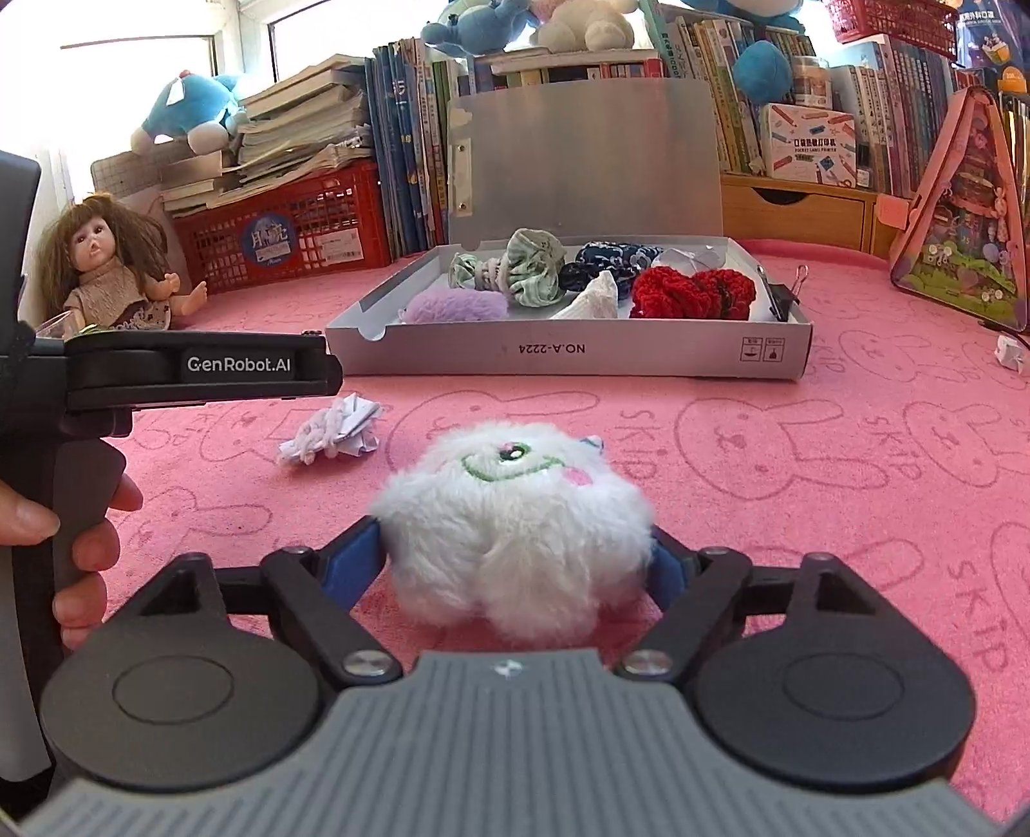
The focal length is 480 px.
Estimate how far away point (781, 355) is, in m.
0.24
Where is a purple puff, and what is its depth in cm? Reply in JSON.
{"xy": [438, 303], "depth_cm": 29.9}
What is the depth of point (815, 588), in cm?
7.1
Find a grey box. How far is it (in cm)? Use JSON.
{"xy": [613, 158], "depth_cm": 47.8}
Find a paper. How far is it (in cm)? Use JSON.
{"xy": [341, 428], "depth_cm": 22.2}
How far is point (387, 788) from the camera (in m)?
0.04
